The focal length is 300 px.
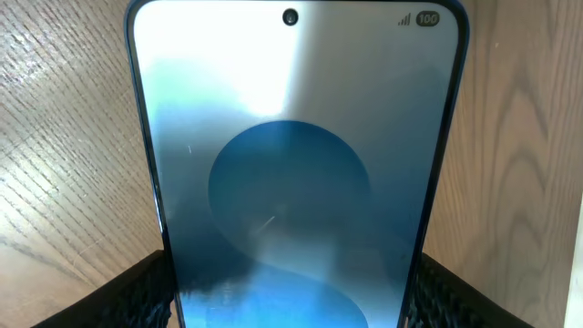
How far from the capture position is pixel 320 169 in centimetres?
7.7

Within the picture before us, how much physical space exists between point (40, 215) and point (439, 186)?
1.176 feet

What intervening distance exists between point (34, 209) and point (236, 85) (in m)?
0.23

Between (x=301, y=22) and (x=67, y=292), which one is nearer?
(x=301, y=22)

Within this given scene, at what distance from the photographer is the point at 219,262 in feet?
0.29

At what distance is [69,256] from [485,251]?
0.48 metres

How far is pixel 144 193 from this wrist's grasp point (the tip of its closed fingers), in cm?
17.6

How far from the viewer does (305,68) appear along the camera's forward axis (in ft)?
0.22

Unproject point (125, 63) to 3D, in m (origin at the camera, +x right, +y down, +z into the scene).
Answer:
(-0.108, -0.065, 0.187)

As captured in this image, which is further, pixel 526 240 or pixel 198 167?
pixel 526 240

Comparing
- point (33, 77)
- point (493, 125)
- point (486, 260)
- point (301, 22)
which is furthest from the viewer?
point (486, 260)

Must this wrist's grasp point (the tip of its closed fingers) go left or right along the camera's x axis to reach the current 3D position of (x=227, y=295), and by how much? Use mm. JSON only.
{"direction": "left", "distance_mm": 20}

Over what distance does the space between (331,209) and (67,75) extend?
0.632 feet

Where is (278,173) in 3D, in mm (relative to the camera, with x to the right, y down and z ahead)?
(-4, 2, 78)

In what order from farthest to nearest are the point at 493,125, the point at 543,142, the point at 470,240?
the point at 470,240, the point at 543,142, the point at 493,125

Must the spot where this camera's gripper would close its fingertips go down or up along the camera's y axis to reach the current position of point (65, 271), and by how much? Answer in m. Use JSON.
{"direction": "down", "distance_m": 0.053}

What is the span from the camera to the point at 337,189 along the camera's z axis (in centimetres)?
7.9

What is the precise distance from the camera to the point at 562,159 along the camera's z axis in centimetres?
36.5

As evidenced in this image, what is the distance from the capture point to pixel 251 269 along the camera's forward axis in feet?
0.29

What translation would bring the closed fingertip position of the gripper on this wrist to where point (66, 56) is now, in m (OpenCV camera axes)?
(-0.136, -0.099, 0.082)

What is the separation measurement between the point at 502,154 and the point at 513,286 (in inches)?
11.12

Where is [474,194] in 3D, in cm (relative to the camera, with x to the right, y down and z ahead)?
(21.1, 3.5, 34.4)

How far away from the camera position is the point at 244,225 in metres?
0.08

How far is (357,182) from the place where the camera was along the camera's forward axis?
78 mm

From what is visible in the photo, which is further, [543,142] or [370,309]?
[543,142]

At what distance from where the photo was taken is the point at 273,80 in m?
0.07

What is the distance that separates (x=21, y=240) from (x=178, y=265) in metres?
0.21
